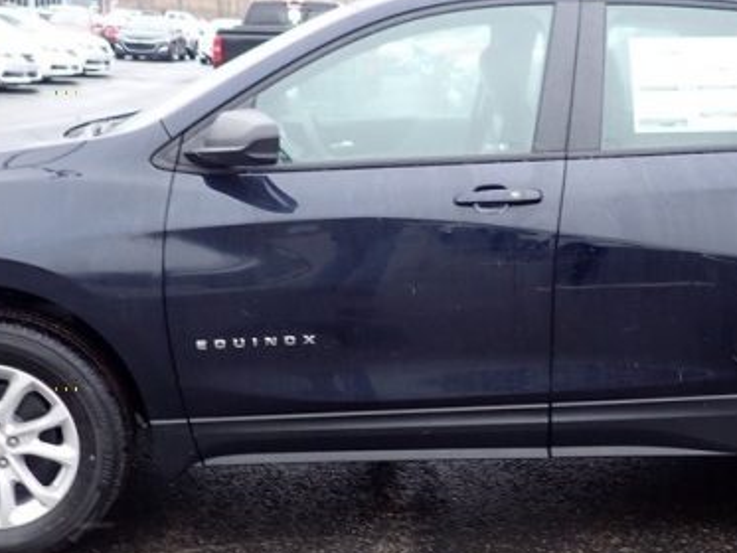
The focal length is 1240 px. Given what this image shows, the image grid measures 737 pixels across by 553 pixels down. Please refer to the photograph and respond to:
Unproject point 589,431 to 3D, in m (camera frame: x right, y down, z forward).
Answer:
(0.70, 0.49, 3.90)

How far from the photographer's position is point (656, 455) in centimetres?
397

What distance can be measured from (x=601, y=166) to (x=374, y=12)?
876 mm

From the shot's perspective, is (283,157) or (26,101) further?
(26,101)

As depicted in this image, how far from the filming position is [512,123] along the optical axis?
390 centimetres

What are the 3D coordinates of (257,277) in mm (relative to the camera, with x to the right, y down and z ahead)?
(-332, 3, 3780)

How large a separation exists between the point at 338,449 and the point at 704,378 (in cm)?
118

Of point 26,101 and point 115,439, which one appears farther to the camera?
point 26,101

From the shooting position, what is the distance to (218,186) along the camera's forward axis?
382 centimetres

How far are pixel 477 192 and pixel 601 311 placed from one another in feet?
1.75

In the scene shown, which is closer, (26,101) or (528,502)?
(528,502)

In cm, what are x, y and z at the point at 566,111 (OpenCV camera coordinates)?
(62, -52, 388)

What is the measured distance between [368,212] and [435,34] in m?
0.66

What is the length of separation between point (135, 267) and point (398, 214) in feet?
2.63

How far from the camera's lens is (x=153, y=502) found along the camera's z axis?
4455 mm

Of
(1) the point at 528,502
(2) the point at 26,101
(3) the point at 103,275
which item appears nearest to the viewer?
(3) the point at 103,275

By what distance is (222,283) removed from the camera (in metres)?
3.79

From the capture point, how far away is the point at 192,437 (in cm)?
390

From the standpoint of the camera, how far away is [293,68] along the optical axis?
3953 mm

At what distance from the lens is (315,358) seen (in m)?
3.83

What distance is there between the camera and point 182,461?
3.95 meters

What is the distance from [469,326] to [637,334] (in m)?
0.53

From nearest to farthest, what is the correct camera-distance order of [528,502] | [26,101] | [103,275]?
[103,275], [528,502], [26,101]
